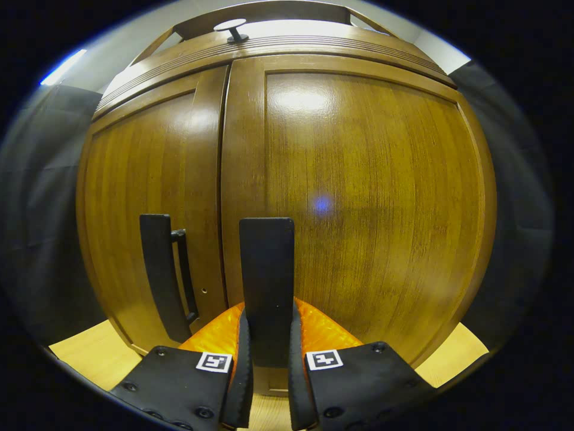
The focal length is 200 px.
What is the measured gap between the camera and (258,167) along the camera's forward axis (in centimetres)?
13.3

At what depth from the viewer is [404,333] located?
13.0cm

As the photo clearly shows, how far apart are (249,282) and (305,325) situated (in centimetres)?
4.5

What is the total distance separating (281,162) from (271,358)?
161 millimetres

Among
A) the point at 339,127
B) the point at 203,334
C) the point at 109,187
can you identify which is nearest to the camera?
the point at 203,334

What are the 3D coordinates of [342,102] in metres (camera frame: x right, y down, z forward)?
(0.047, -0.102, 0.123)

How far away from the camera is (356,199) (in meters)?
0.129

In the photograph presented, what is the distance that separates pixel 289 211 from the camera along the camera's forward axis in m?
0.135

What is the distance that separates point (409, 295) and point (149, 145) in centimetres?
29.7

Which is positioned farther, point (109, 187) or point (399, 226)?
point (109, 187)

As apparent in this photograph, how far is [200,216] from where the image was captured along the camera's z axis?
0.142m

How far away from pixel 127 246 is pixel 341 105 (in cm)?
27.1

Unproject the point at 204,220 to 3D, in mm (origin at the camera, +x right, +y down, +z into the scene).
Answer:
(-66, 4, 142)

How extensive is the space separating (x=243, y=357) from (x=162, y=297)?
0.106 meters

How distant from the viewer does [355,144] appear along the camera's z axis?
125mm

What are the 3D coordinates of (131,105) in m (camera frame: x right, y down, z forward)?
(-0.195, -0.169, 0.142)

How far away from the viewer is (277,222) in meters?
0.099

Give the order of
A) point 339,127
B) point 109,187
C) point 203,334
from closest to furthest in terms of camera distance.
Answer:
point 203,334, point 339,127, point 109,187

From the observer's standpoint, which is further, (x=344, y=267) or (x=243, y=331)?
(x=344, y=267)

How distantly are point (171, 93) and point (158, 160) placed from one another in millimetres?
93

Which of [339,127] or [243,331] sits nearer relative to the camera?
[243,331]

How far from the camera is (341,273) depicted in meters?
0.134

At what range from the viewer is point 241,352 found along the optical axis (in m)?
0.066
